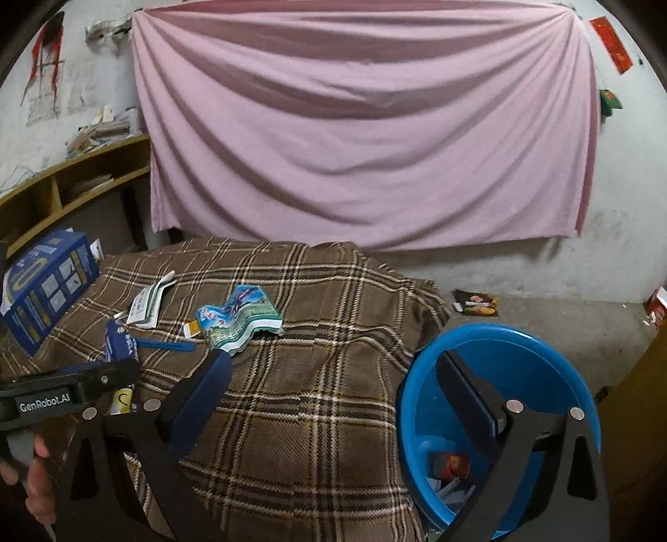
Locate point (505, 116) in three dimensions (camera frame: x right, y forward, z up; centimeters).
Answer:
(59.3, 58.5, 54.9)

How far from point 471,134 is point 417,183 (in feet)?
0.880

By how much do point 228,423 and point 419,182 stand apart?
2.710ft

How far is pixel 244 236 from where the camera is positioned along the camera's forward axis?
874 mm

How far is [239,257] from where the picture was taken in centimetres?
27.0

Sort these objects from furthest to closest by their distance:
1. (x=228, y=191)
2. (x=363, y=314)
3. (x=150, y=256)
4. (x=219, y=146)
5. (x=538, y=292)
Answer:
(x=538, y=292) → (x=228, y=191) → (x=219, y=146) → (x=150, y=256) → (x=363, y=314)

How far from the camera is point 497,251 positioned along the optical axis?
0.922 metres

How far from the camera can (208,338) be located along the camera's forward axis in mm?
189

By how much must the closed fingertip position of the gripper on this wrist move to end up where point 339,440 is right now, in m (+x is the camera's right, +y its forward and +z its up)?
(0.004, 0.003, -0.061)

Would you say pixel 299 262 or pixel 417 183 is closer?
pixel 299 262

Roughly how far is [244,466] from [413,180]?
0.842m

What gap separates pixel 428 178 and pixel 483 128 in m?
0.279

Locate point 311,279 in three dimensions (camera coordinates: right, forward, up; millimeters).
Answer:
(-18, 235, -1)

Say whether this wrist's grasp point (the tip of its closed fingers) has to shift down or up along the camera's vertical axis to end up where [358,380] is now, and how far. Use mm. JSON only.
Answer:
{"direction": "down", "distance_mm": 34}

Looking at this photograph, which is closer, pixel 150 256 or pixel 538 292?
pixel 150 256

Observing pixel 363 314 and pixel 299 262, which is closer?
pixel 363 314

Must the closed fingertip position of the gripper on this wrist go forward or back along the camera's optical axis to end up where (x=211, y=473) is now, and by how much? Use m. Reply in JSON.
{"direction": "back", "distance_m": 0.027}

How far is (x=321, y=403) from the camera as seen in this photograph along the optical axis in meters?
0.151

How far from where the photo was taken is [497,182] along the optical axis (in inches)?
27.36

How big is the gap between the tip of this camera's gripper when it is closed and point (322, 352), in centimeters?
5.8

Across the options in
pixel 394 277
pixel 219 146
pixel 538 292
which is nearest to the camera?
pixel 394 277

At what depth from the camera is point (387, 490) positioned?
0.111m

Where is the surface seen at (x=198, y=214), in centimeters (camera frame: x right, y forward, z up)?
(-49.4, 84.6, 23.5)

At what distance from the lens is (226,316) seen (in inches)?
8.19

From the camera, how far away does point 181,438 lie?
61 millimetres

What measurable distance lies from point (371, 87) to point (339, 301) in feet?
2.403

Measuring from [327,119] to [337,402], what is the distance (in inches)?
31.58
